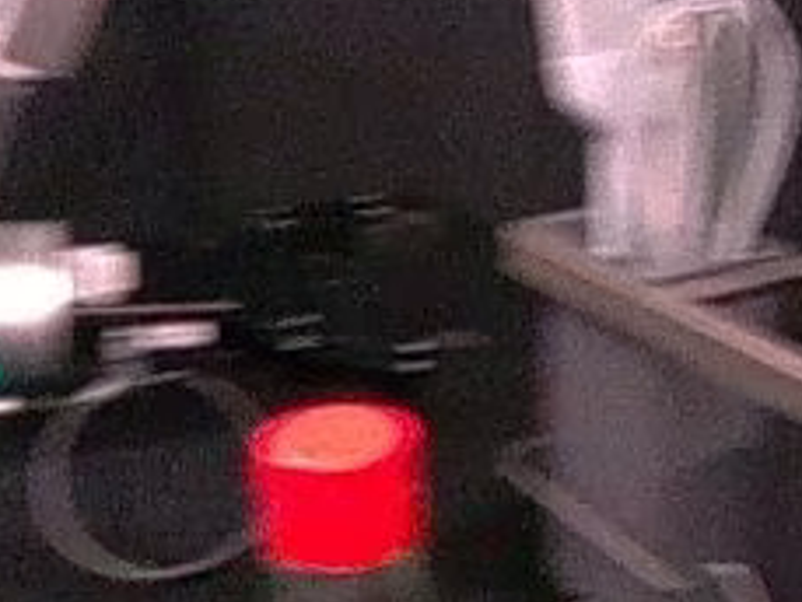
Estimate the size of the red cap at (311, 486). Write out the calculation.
Real size ≈ 3.3 cm
Endpoints: (250, 486), (422, 486)
Size in pixels = 422 − 250 = 172 px
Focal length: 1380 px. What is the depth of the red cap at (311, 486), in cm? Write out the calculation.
Depth = focal length × real size / size in pixels = 1380 × 3.3 / 172 = 26.5 cm
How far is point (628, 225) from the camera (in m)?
0.415
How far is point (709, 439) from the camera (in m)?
0.409
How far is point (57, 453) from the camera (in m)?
0.617
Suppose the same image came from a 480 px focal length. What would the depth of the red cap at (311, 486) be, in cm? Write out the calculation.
Depth = focal length × real size / size in pixels = 480 × 3.3 / 172 = 9.2 cm
